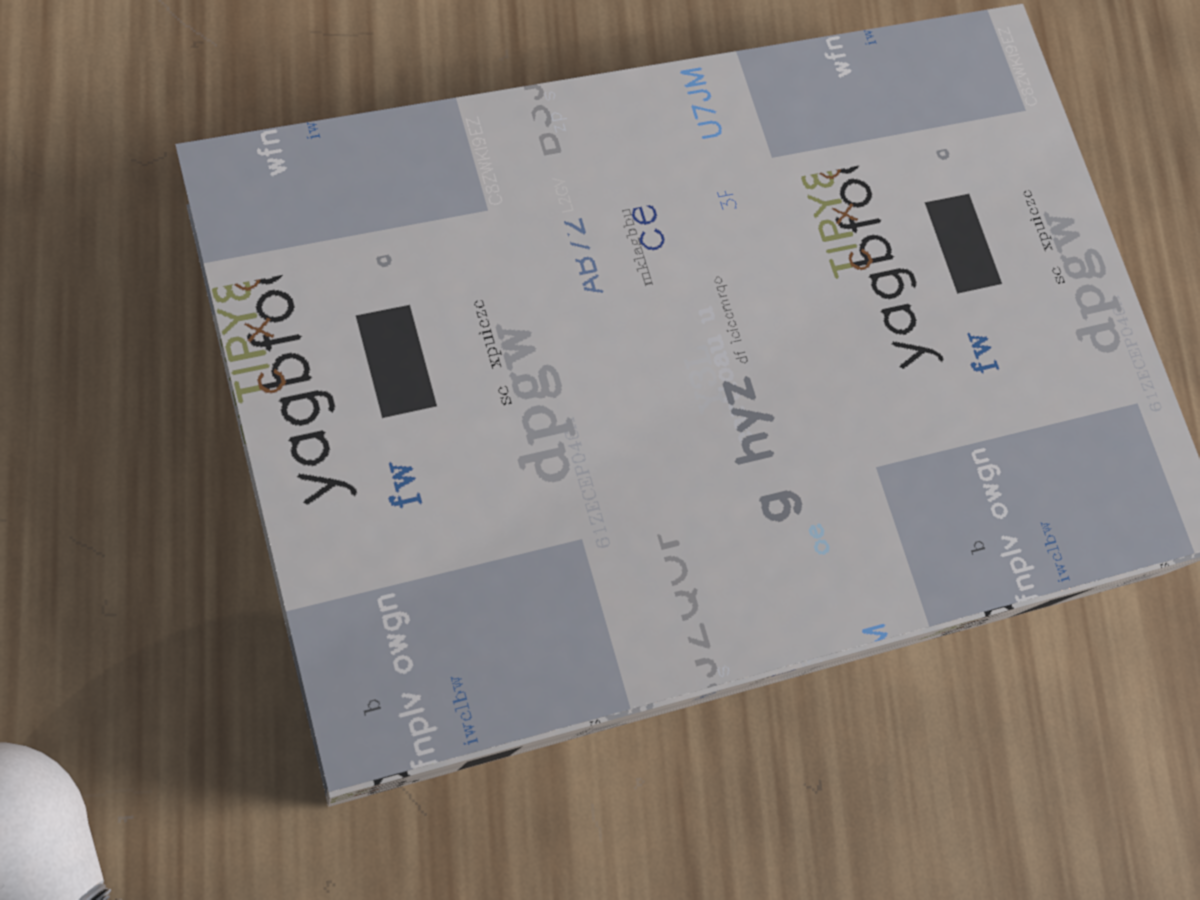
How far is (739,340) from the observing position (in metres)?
0.326

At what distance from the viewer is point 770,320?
1.078 feet

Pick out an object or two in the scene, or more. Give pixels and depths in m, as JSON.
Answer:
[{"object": "book", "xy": [678, 384], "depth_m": 0.320}]

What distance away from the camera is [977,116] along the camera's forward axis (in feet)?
1.158

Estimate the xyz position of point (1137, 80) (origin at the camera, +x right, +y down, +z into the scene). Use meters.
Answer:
(0.142, -0.098, 0.401)

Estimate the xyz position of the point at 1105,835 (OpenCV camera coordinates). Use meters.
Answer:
(0.114, 0.087, 0.341)

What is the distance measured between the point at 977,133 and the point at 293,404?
169 millimetres

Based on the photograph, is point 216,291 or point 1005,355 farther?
point 1005,355

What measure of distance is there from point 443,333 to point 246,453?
5.3 cm

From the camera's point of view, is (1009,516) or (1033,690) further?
(1033,690)

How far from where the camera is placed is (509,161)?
32.8 centimetres

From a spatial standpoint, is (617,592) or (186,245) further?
(186,245)

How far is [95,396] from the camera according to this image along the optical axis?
0.328 m

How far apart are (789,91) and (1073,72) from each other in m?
0.098

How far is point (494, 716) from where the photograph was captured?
0.964 ft

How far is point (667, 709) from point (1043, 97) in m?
0.169

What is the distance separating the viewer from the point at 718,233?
1.090 ft

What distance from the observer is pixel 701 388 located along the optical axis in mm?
321
